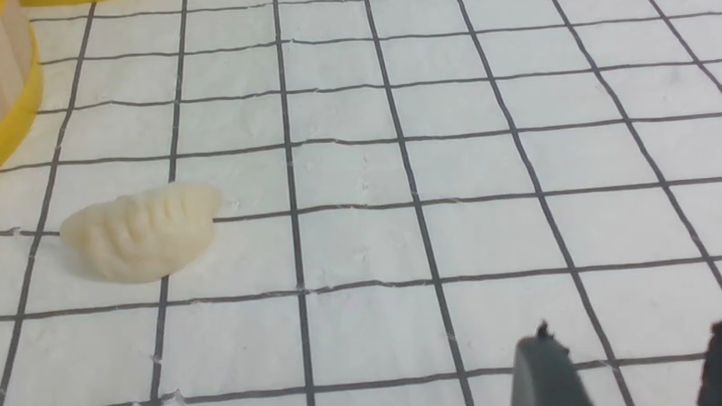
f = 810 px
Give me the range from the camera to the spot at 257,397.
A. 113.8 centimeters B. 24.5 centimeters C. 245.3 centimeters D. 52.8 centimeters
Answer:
B.
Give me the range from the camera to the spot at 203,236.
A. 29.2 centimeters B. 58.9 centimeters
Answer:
A.
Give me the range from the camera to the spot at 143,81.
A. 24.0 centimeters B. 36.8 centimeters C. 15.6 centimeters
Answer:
B.
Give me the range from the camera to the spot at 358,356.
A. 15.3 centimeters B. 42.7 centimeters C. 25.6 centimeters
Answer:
C.
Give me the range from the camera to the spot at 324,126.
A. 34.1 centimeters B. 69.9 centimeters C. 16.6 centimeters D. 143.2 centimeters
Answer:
A.
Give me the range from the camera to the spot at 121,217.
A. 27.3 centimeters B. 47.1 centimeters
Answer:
A.
